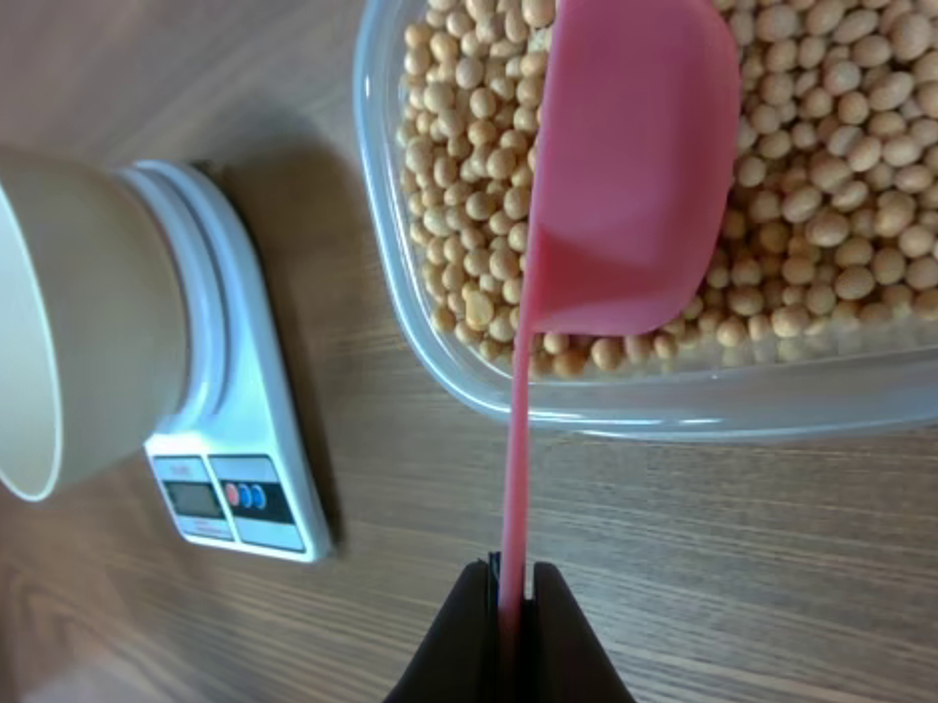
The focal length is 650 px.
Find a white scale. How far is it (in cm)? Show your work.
Position in the image: (226, 447)
Edges: (151, 161), (253, 553)
Apparent span = √((253 - 151)² + (553 - 161)²) = 405 px
Actual span ≈ 21.4 cm
Distance = focal length × actual span / apparent span = 650 × 21.4 / 405 = 34.3 cm
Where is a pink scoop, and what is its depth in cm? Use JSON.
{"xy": [642, 100], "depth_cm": 11.5}
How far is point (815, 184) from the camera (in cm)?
13.4
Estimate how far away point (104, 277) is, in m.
0.26
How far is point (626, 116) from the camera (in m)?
0.11
